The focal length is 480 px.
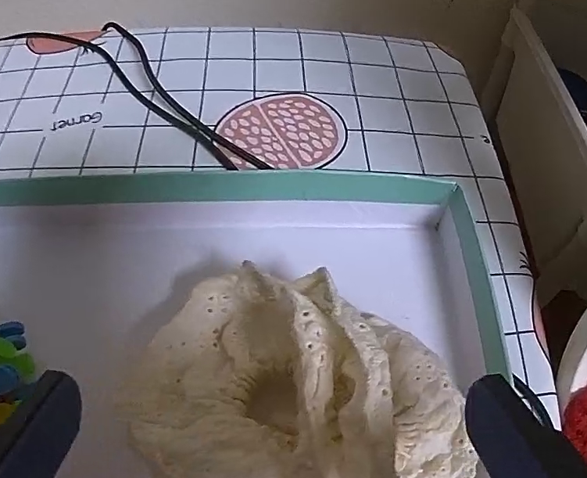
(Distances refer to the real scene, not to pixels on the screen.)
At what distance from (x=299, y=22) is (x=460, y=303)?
0.27 m

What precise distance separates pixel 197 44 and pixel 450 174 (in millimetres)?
182

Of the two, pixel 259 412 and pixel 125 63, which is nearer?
pixel 259 412

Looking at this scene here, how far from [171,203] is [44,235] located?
0.213ft

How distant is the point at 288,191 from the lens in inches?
8.23

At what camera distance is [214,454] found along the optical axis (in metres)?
0.14

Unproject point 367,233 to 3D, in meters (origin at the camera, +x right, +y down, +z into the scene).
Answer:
(0.034, -0.002, 0.221)

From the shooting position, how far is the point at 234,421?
0.14 metres

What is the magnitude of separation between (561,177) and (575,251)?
52 millimetres

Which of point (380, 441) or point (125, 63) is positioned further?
point (125, 63)

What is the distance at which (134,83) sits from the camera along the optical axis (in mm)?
277

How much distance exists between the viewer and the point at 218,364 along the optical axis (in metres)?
0.16

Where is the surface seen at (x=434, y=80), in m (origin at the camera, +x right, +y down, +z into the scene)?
(0.094, -0.104, 0.298)

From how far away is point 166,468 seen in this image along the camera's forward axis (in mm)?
138

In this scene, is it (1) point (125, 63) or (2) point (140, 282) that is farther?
(1) point (125, 63)

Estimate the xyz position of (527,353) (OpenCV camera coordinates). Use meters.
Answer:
(0.110, 0.053, 0.202)

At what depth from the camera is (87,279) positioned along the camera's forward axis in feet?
0.65

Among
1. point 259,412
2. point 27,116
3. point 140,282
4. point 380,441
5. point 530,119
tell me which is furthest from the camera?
point 530,119

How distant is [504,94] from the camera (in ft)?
1.27

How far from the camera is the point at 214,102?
0.27 metres

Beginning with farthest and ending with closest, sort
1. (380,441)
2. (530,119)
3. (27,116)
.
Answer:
(530,119), (27,116), (380,441)

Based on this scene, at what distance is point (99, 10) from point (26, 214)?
218 millimetres

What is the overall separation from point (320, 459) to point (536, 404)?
0.12 metres
